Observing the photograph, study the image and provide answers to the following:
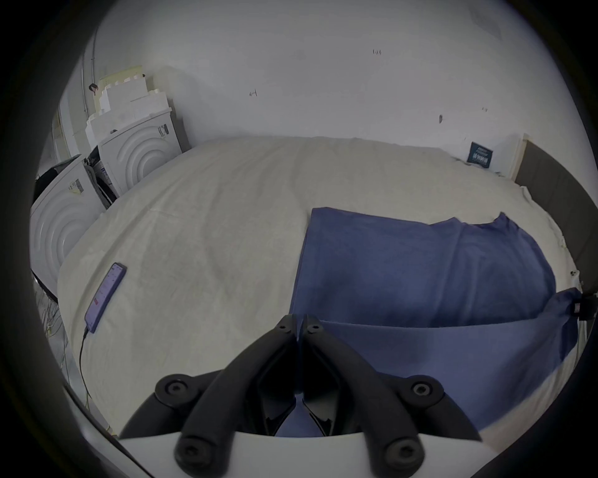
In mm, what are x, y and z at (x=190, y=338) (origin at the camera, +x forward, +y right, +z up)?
(165, -132, -120)

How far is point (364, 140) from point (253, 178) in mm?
553

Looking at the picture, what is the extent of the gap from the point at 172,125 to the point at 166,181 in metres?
0.718

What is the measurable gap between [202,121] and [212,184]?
906 millimetres

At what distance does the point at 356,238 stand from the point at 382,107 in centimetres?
78.9

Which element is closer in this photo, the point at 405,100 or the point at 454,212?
the point at 454,212

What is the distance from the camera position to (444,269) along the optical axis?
0.195 metres

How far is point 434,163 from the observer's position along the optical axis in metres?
0.483

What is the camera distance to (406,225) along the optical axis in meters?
0.266

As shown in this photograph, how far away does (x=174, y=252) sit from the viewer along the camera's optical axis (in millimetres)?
263

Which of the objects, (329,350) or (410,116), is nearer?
(329,350)

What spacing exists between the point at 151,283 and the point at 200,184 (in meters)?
0.320

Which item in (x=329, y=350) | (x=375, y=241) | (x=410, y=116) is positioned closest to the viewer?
(x=329, y=350)

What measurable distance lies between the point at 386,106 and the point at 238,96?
79.6 centimetres

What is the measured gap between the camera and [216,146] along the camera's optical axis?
78.7cm

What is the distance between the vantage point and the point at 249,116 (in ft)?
2.727

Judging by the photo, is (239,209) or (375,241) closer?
(375,241)

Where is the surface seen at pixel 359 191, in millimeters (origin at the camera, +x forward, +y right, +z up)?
(347, 125, 101)

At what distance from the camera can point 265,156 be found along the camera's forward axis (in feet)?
1.791

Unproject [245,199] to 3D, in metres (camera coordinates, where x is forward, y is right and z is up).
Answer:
(0.353, -0.112, 0.084)

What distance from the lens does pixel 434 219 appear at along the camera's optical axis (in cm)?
27.2

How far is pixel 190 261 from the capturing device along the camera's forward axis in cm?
24.7

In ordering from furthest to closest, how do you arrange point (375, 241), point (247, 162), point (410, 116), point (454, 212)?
point (410, 116), point (247, 162), point (454, 212), point (375, 241)
